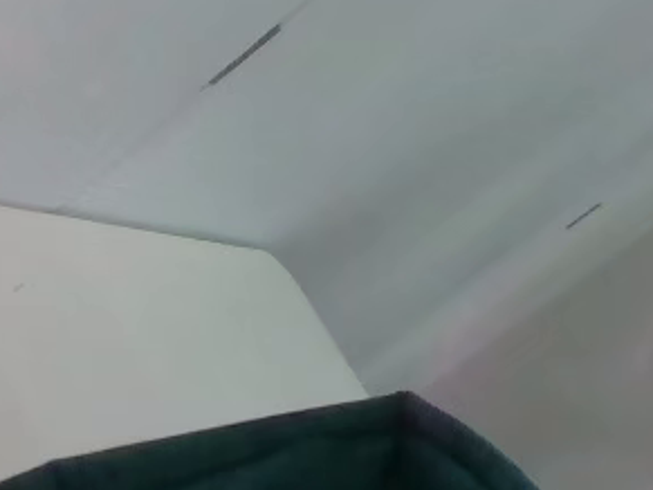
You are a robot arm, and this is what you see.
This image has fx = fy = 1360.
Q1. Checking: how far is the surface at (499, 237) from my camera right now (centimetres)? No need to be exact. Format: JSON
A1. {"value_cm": 117}

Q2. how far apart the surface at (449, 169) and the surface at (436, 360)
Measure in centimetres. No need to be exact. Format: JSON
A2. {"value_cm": 58}

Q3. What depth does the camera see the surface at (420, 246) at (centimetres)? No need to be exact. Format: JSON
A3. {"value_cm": 106}

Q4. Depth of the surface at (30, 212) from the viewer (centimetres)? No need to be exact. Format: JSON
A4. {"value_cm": 65}

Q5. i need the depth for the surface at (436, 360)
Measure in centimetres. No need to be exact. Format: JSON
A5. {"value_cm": 149}

